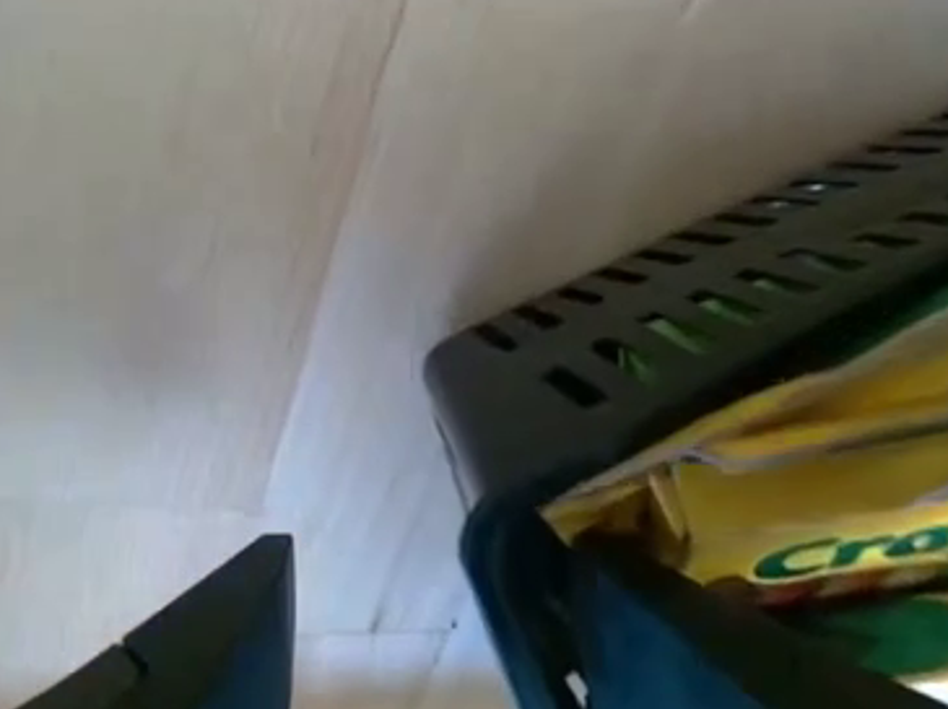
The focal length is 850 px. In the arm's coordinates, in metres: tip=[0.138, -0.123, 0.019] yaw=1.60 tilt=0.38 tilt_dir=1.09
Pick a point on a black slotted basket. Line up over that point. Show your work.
Black slotted basket: at (759, 289)
Spot straight below the gripper: (446, 574)
Error right in the picture ≈ 0.040 m
Error up in the picture ≈ 0.034 m
Picture right, in the arm's axes = (cos(yaw), sin(yaw)) = (cos(1.60), sin(1.60)) = (-0.029, 1.000)
Picture up, in the arm's axes = (-sin(yaw), cos(yaw)) = (-1.000, -0.029)
Move = error right × picture right + error up × picture up = 0.040 × (-0.029, 1.000) + 0.034 × (-1.000, -0.029) = (-0.035, 0.039) m
Target = tip + move = (0.138, -0.123) + (-0.035, 0.039) = (0.103, -0.084) m
Distance to move = √((-0.035)² + 0.039²) = 0.052 m
Lined up before the move (within 0.02 m)? 0.052 ≥ 0.02, so no
